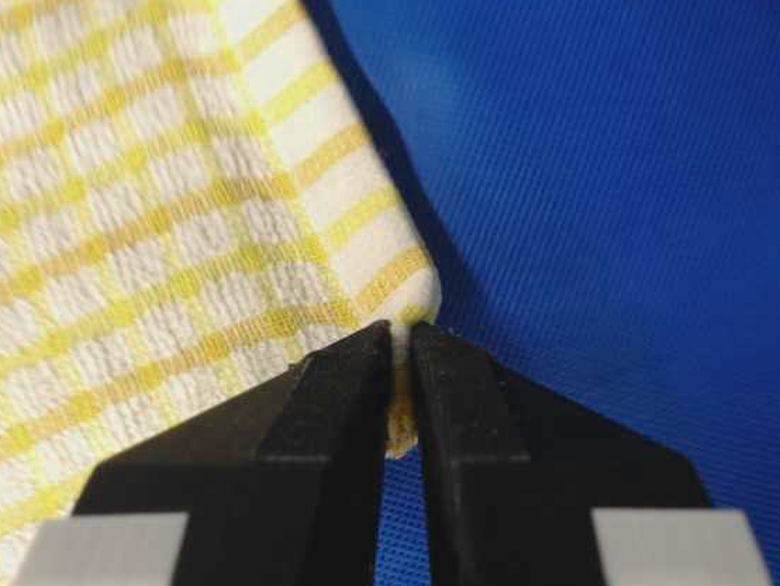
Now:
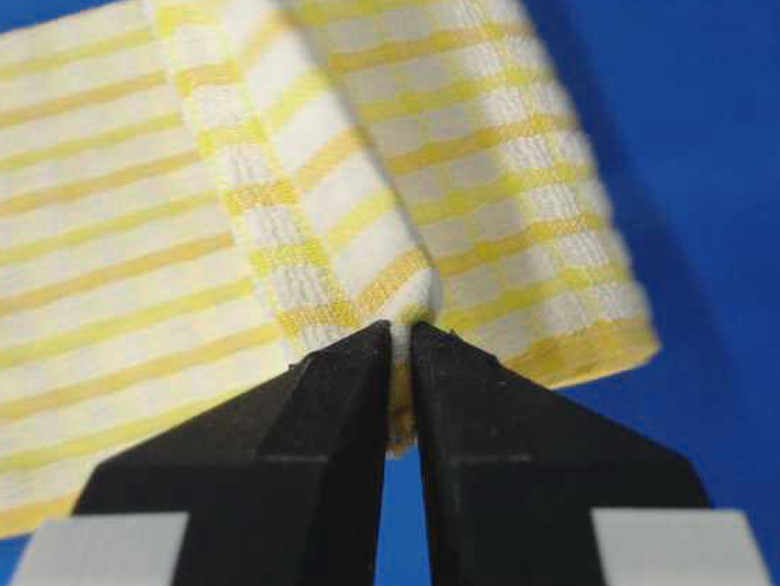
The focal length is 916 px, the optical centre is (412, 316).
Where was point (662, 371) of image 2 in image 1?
out of view
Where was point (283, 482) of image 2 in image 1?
on the gripper
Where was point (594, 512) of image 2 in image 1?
on the gripper
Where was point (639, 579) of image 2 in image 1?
on the gripper
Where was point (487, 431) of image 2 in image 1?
on the gripper
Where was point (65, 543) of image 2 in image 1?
on the gripper
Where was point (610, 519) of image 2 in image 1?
on the gripper
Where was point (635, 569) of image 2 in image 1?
on the gripper
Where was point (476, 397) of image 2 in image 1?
on the gripper
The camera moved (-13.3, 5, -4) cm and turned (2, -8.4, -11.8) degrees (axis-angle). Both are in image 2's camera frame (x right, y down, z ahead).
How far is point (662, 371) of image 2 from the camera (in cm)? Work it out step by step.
Match in image 1: out of view, so can't triangulate
Depth by eye: about 22.4 cm
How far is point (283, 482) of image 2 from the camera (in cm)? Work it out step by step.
Match in image 1: it moves with the camera, so can't triangulate
Depth by eye: about 8.0 cm
